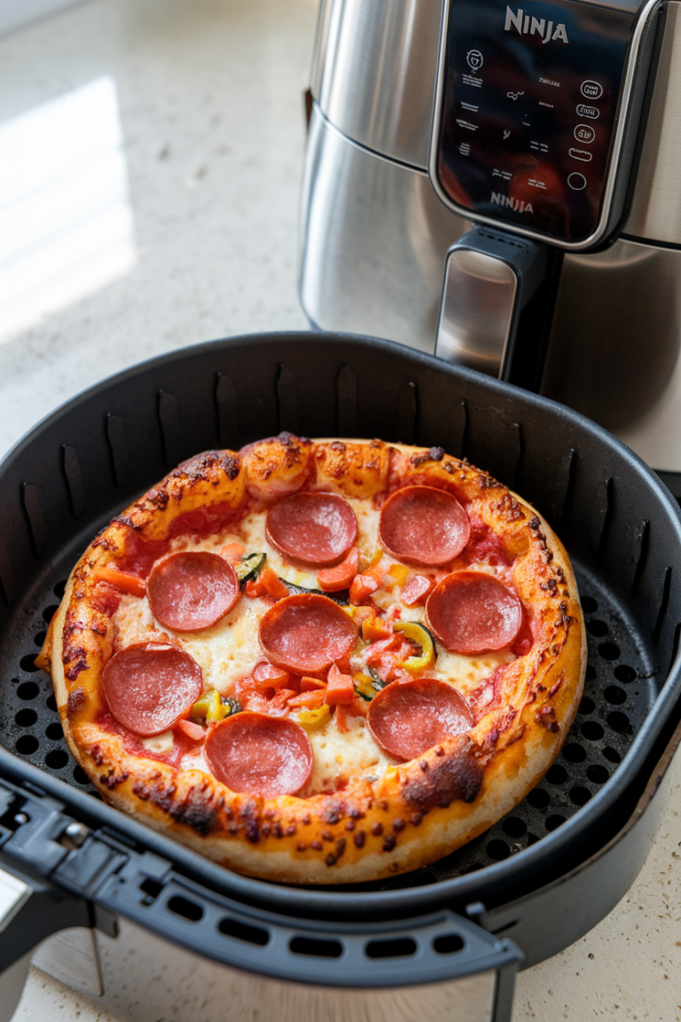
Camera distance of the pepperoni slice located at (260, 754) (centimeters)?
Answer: Around 58.9cm.
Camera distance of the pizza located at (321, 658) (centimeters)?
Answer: Around 61.6cm.
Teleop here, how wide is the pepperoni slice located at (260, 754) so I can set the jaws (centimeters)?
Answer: Around 4.1cm.
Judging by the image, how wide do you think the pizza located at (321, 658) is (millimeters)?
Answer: Around 212mm.
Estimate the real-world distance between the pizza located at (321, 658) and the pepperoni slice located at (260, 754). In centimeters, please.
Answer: Around 4.9cm.
